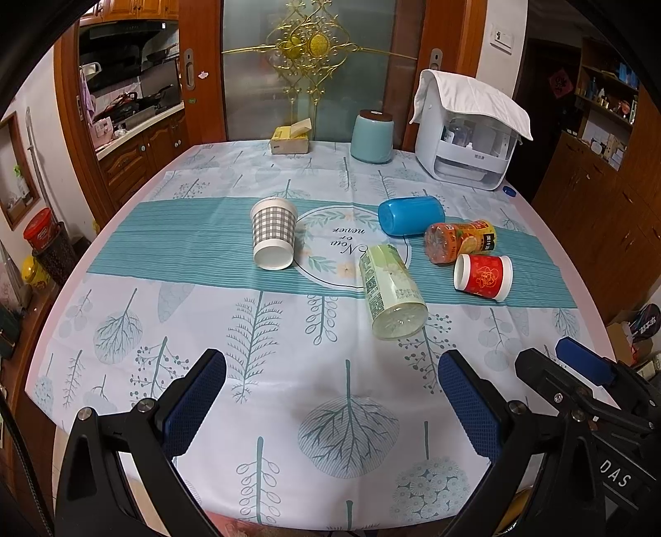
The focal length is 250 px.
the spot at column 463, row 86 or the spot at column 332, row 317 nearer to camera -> the spot at column 332, row 317
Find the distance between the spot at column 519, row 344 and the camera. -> 28.7 cm
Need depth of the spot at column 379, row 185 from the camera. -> 53.5 cm
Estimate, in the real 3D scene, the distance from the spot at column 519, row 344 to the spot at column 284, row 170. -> 59.0 cm
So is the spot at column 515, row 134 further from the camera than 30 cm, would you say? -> yes
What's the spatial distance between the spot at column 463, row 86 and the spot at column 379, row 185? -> 33.7 cm
